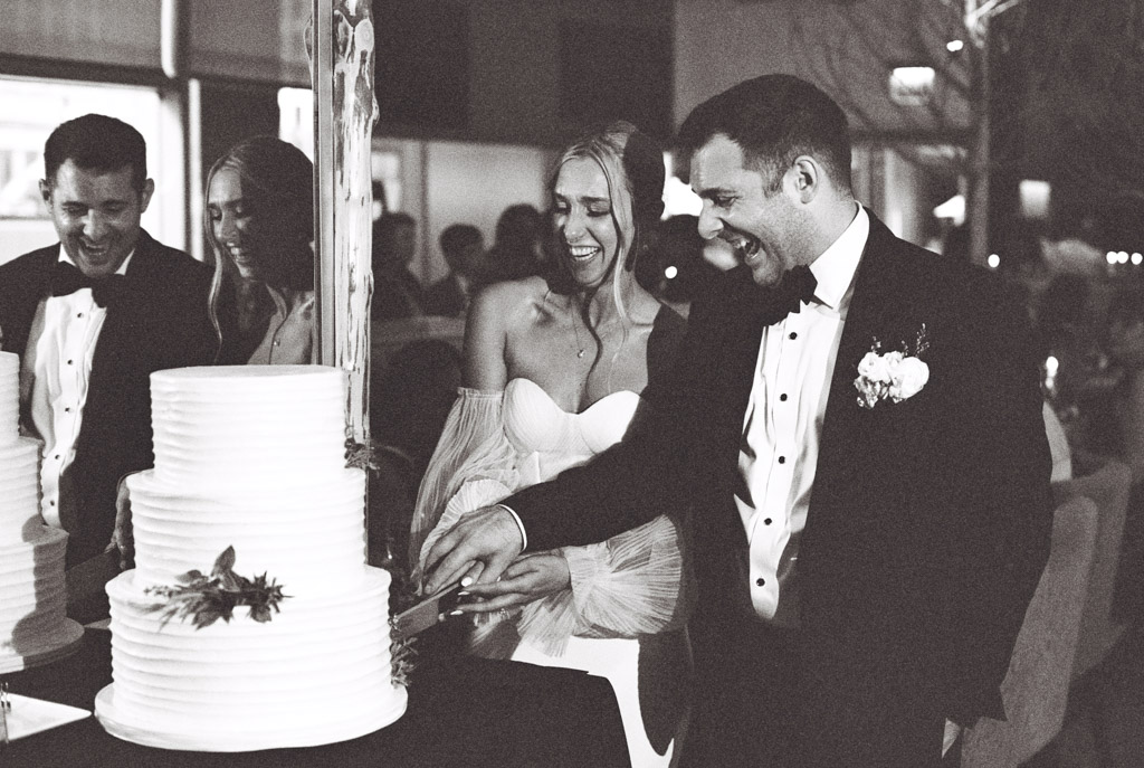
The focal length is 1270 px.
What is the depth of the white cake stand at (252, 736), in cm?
158.3
